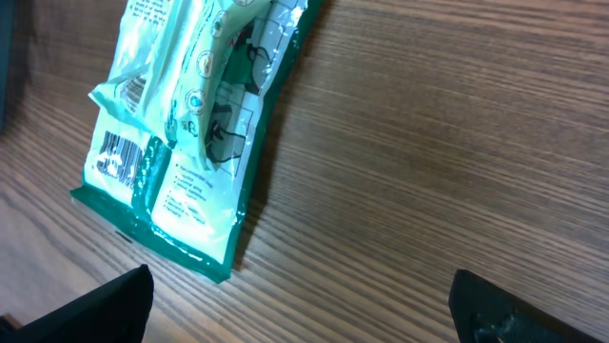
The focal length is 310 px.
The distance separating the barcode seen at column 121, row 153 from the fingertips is 7.0 in.
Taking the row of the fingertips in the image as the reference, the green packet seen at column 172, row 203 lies above it.
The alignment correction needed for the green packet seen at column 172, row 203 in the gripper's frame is 3.4 in to the left and 1.3 in down.
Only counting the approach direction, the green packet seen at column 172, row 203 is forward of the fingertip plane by 4.0 in.
